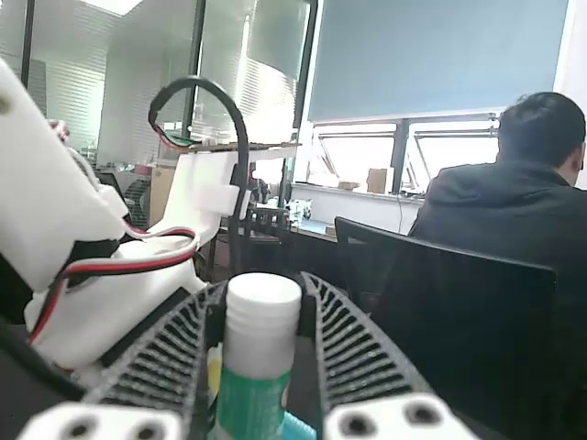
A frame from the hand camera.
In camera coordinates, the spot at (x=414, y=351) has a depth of 0.76 meters.
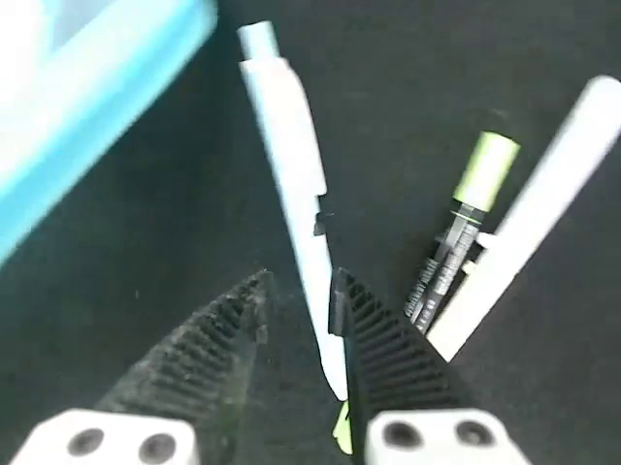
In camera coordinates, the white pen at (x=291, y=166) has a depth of 0.16 meters.
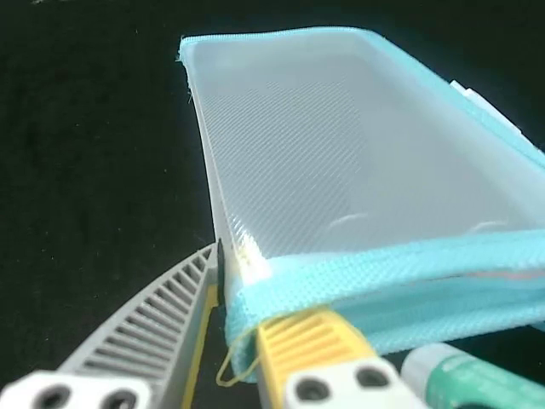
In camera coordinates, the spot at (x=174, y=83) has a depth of 0.26 meters.
